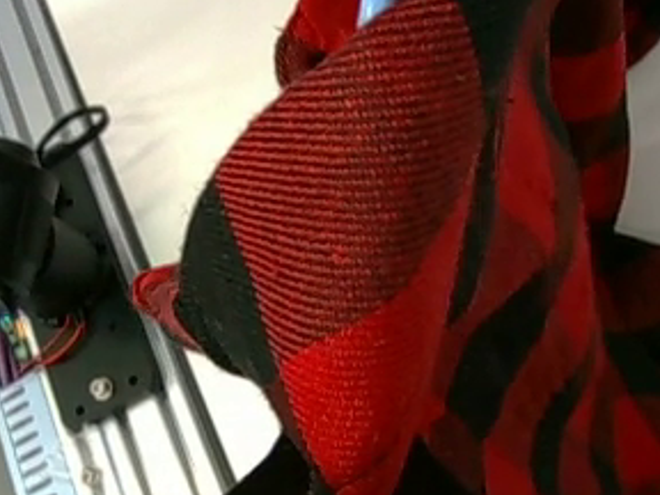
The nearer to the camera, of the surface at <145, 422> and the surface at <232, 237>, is the surface at <232, 237>.
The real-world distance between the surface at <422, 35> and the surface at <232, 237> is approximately 3 cm.
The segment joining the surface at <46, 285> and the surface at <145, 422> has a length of 10 cm.
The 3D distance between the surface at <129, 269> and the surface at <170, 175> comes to 7 cm.
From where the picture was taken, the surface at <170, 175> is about 61 cm away.
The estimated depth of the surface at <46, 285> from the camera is 55 cm.
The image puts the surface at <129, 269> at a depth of 59 cm.
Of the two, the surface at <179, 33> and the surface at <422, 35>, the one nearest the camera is the surface at <422, 35>.
